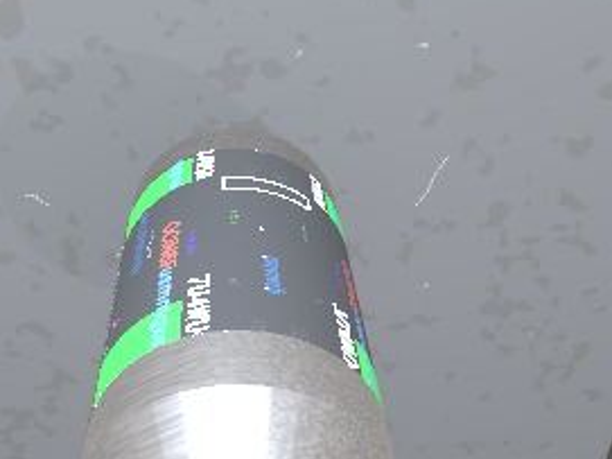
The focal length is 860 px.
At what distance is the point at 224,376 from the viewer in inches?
6.47

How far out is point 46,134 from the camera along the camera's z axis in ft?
0.87

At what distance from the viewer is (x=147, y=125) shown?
267 millimetres

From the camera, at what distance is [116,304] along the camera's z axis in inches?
8.51

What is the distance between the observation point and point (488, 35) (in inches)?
10.34

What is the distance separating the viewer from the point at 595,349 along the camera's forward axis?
32.5cm

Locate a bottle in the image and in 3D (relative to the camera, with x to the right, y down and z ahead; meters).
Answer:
(238,453), at (-0.013, 0.042, 0.156)
